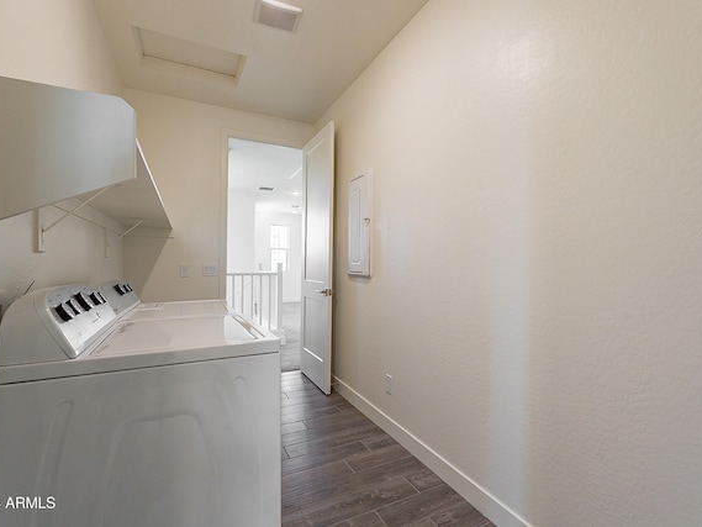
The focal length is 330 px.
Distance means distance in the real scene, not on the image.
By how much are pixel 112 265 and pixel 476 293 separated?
2.47 m

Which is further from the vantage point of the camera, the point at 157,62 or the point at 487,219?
the point at 157,62

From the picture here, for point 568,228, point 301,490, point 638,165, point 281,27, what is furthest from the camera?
point 281,27

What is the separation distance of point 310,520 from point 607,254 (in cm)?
157

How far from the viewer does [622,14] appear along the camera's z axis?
3.19 ft

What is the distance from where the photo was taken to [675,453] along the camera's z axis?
2.79 ft

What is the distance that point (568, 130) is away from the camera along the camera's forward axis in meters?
1.12

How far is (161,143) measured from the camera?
2837 mm

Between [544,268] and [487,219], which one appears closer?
[544,268]

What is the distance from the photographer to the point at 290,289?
382 inches

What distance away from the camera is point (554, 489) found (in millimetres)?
1150

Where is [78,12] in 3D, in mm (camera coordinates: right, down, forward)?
(-1304, -1202, 1620)

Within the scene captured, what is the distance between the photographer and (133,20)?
6.49 feet

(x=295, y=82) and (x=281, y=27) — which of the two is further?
(x=295, y=82)

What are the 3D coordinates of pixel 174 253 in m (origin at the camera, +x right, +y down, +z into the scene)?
(-1.53, -0.09, 2.91)

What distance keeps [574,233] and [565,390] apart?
0.55 meters

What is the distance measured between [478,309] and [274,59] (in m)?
2.17

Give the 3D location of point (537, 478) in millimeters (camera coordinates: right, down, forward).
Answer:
(705, 809, 1211)

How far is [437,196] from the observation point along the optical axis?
1.73 metres

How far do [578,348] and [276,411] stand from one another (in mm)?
1008

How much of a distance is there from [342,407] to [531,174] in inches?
82.8

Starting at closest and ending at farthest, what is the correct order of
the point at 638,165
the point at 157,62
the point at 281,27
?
the point at 638,165 → the point at 281,27 → the point at 157,62

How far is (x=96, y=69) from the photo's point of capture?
75.8 inches
